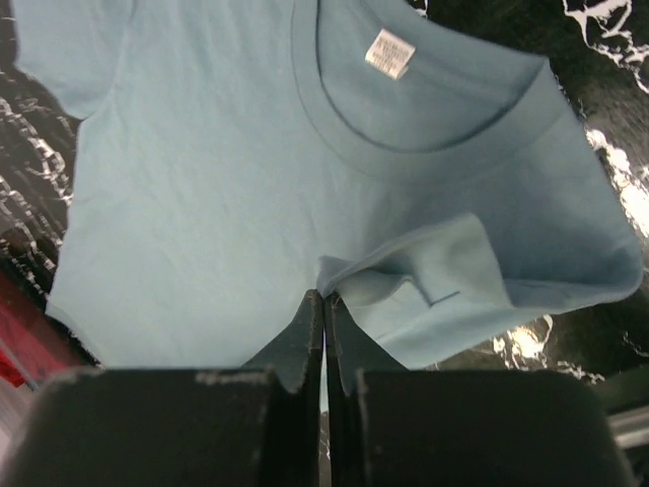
Please identify which of the point at (262,294) and the point at (288,100) is nearest the camera.
the point at (288,100)
Please report the distance between the lens and the point at (174,321). Roughly is fine.
approx. 49 cm
Would you say the point at (564,103) is behind the point at (344,93), depth-wise, from the camera's view? True or false?
false
Is the separation between the point at (327,201) and the camera under 20 cm? True or false?
false
